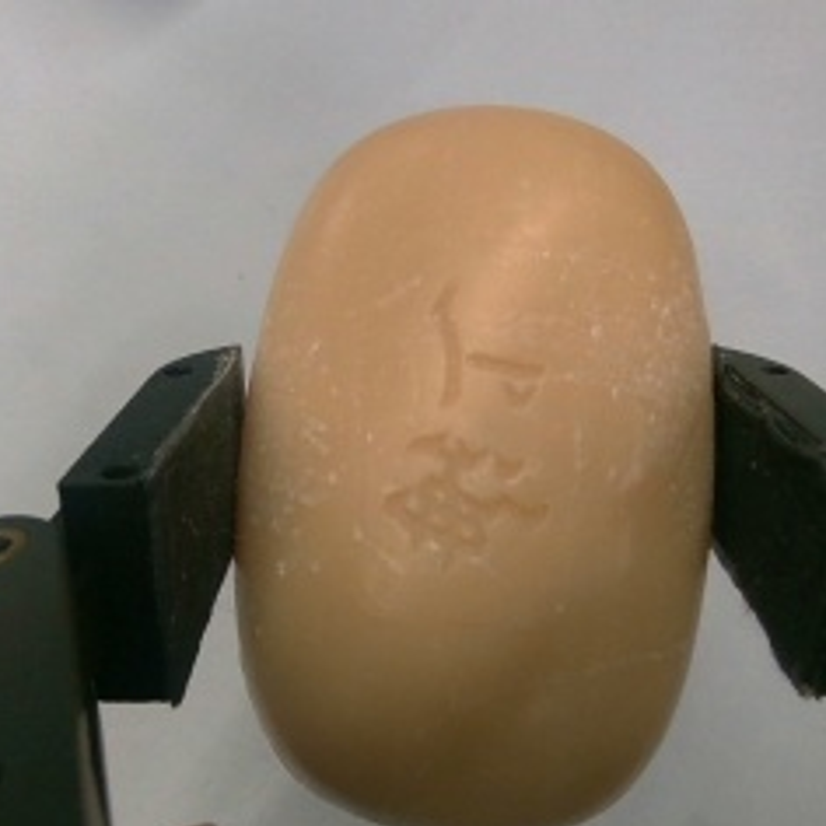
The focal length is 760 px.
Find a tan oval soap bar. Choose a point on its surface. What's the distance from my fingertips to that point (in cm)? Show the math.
Where the fingertips would meet: pixel (453, 387), depth ≈ 10.8 cm
Tan oval soap bar: pixel (477, 467), depth ≈ 8.3 cm
Forward = object depth - fingertip depth = 8.3 - 10.8 = -2.5 cm
Right of the fingertips ≈ 0.2 cm
Down from the fingertips ≈ 1.0 cm
Total distance = sqrt(forward^2 + right^2 + down^2) = sqrt((-2.5)^2 + 0.2^2 + 1.0^2) = 2.7 cm
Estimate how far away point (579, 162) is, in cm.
9.7
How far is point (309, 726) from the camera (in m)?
0.087
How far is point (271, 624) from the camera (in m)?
0.090
